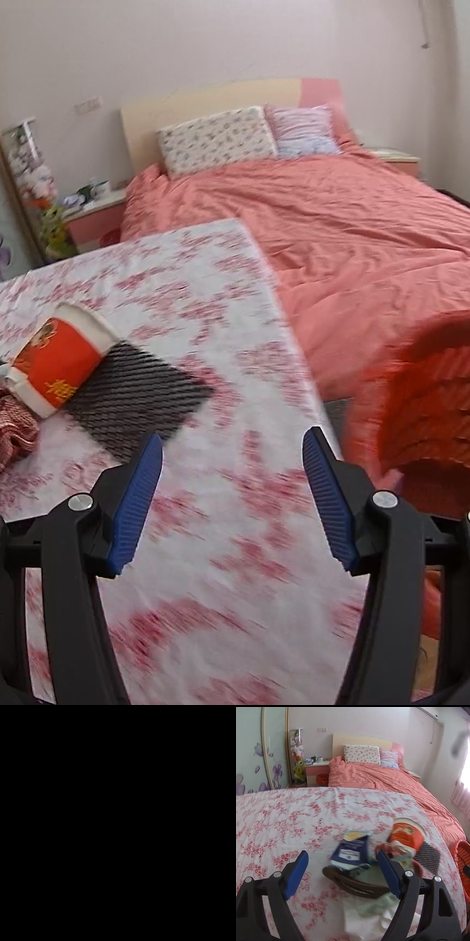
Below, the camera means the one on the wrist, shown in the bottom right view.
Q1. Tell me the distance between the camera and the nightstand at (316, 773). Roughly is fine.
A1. Approximately 5 ft

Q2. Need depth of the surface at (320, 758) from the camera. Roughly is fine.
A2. Approximately 5 ft

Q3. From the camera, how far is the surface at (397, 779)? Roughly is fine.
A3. Approximately 5 ft

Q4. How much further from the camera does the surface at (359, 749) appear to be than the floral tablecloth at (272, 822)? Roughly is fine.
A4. Approximately 5 ft

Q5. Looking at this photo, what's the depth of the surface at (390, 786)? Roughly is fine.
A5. Approximately 4 ft

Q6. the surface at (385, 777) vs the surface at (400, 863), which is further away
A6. The surface at (385, 777)

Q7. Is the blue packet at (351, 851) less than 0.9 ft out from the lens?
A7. Yes

